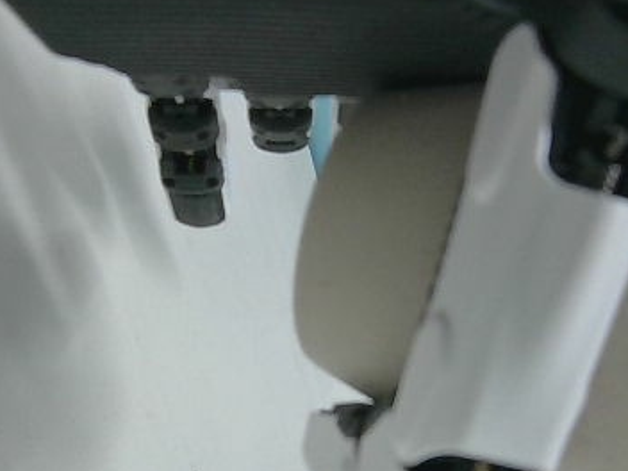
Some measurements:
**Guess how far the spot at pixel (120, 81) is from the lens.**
Depth: 29.7 centimeters.

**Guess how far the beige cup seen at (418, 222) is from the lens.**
Depth: 10.0 centimeters.

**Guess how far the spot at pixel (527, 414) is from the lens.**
Depth: 8.5 centimeters.

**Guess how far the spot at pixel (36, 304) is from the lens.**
Depth: 21.7 centimeters.

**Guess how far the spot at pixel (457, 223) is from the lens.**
Depth: 8.8 centimeters.

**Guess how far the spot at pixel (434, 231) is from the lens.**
Depth: 9.9 centimeters.

